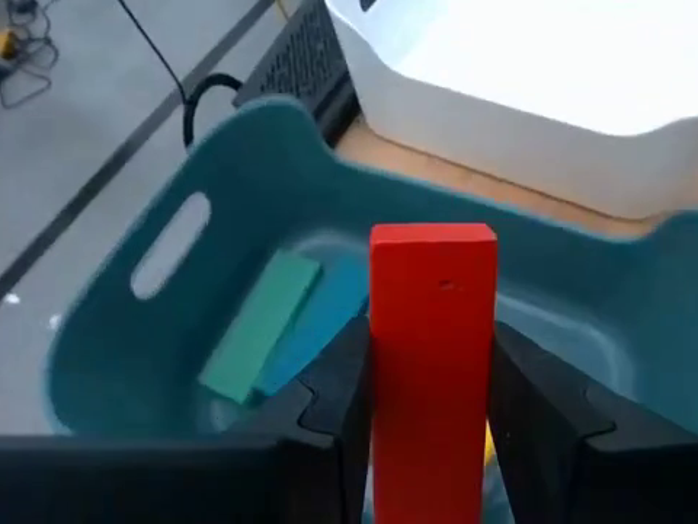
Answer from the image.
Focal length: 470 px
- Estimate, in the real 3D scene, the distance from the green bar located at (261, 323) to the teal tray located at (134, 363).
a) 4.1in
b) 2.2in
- b)
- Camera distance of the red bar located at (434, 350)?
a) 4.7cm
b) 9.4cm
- b)
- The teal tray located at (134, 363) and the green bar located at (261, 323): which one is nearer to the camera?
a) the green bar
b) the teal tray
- b)
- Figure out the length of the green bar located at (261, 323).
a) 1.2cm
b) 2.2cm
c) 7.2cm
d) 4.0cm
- c)
